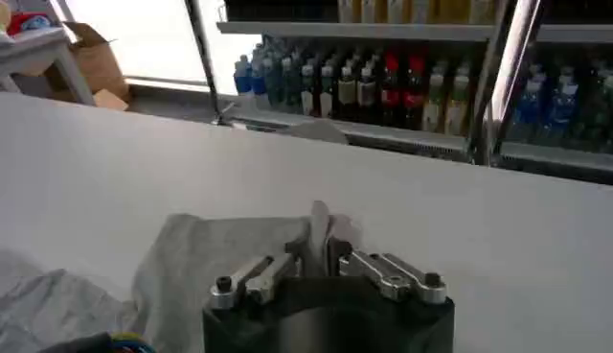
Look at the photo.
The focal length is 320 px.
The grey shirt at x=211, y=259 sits 0.232 metres from the camera.
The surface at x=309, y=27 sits 0.991 metres from the camera.
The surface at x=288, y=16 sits 1.029 metres from the camera.
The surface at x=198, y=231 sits 0.252 metres from the camera.
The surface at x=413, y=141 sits 1.026 metres from the camera.
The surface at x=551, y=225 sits 0.226 metres from the camera.
